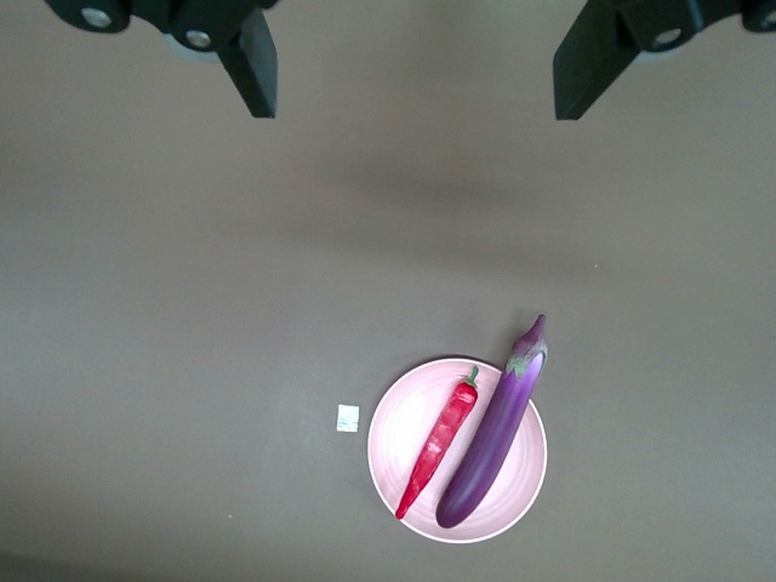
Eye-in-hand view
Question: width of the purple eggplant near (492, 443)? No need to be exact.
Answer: About 4 cm, judging by the image.

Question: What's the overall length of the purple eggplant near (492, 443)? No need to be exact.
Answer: 24 cm end to end.

